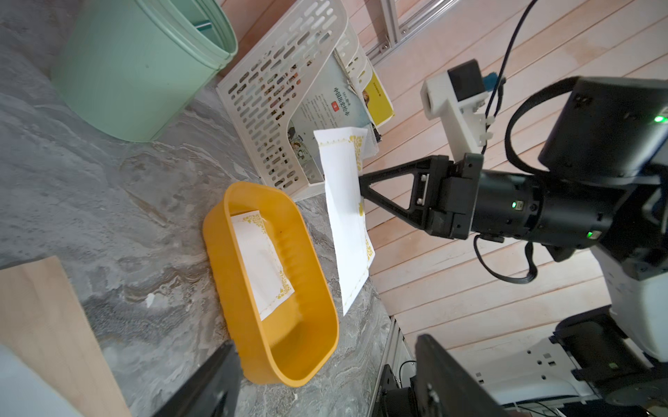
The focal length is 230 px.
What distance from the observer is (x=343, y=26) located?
1.177 ft

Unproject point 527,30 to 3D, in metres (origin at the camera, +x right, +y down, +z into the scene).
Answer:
(0.500, -0.430, 0.584)

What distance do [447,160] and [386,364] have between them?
535 millimetres

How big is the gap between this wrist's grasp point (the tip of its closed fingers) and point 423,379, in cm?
3.8

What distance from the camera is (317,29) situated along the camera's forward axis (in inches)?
14.77

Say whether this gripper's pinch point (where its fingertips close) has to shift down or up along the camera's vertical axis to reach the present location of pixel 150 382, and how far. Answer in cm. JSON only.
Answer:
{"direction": "down", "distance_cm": 8.5}

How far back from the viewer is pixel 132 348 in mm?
198

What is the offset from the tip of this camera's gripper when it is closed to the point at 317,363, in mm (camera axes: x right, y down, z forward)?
(-13, 121, 189)

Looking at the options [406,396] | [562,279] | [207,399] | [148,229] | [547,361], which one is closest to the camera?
[207,399]

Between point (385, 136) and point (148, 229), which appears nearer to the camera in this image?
point (148, 229)

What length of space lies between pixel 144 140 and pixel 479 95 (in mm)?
361

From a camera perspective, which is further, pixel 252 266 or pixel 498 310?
pixel 498 310

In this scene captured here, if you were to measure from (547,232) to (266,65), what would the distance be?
453 millimetres

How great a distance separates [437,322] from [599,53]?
75.3 cm

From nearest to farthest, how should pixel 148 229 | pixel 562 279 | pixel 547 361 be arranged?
pixel 148 229
pixel 547 361
pixel 562 279

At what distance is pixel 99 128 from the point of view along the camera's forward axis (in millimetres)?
246

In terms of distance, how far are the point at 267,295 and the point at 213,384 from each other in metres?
0.272

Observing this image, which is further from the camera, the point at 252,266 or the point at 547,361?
the point at 547,361

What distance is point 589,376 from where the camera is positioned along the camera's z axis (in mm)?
325

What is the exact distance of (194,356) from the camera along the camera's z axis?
235 millimetres

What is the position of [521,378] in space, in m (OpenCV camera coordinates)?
(0.309, 0.247, 0.371)

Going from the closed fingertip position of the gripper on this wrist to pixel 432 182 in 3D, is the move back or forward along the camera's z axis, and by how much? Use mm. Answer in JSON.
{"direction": "forward", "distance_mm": 117}

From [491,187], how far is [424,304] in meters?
0.638

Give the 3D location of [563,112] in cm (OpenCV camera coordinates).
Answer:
(18.1, -7.3, 17.9)

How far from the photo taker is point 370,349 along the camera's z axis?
0.543m

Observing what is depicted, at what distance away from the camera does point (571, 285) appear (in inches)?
23.78

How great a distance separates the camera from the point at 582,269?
0.592 m
